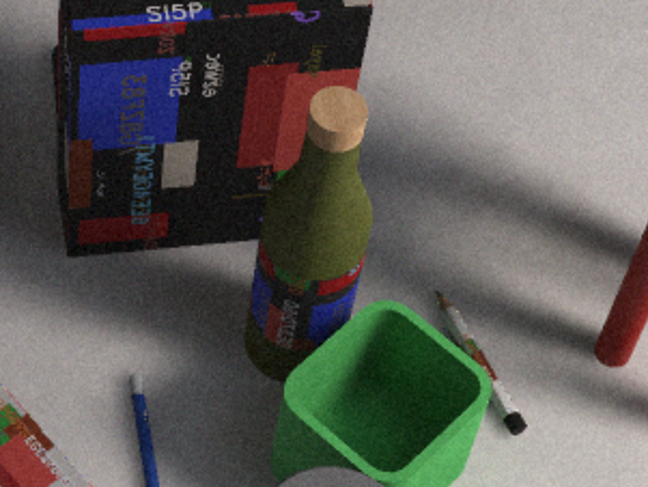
I'd like the distance from the camera to the pencil @ 470,343. Use feet. Reply in plain English.
Answer:
The depth of the pencil @ 470,343 is 4.2ft.
Give the depth of the pen @ 151,481 relative to the camera. Use feet. Reply in plain English.
Answer:
Measured from the camera, the pen @ 151,481 is 3.9ft away.
Compute the depth of pixel 375,31 in camera coordinates. Use feet. Reply in plain English.
Answer:
Seen from the camera, pixel 375,31 lies at a depth of 4.7ft.
Quick one: depth of pixel 476,464? Use feet. Reply in plain English.
Answer:
In this image, the depth of pixel 476,464 is roughly 4.1ft.
Compute the depth of pixel 308,453 in camera coordinates. Use feet. Reply in plain English.
Answer:
The estimated depth of pixel 308,453 from the camera is 3.8ft.
